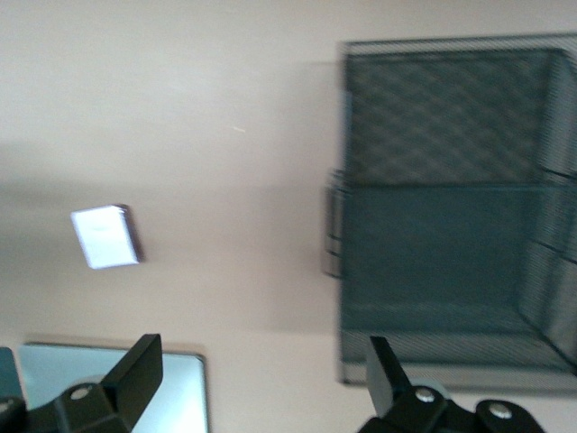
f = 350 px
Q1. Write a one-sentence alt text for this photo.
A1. A robot gripper over a beige surface holding a dark mesh basket and a small pale squarish object.

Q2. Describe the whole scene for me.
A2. A dark wire mesh basket sits on the right of a plain beige surface, with a small pale squarish object to its left. A flat, pale bluish item with rounded corners is partly visible at the bottom left. Two black gripper fingers with screws reach in from the bottom edge, and the picture is a little blurry.

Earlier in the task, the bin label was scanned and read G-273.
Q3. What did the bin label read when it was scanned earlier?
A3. It read G-273.

Q4. Estimate the distance that separates the point at (179, 396) and the point at (67, 417). Use millimeters.
A4. 522 mm

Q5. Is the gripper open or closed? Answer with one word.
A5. Open

Q6. Please tell me the depth of the point at (58, 406) as seen from the camera. Use millimeters.
A6. 101 mm

